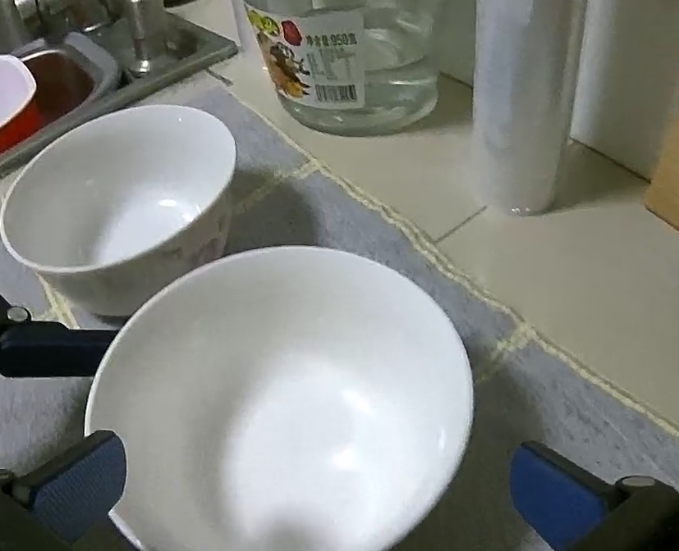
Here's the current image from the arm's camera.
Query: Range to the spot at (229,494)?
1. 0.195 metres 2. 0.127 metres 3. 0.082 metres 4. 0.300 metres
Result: 1
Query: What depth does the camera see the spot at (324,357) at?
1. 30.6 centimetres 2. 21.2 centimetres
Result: 2
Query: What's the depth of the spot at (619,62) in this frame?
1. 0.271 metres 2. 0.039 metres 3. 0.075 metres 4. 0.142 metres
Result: 1
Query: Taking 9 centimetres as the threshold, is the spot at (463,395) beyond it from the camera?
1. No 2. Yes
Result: 2
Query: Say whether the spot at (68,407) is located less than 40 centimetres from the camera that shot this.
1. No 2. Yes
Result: 2
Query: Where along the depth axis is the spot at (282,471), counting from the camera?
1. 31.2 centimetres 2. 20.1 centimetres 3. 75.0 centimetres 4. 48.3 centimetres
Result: 2
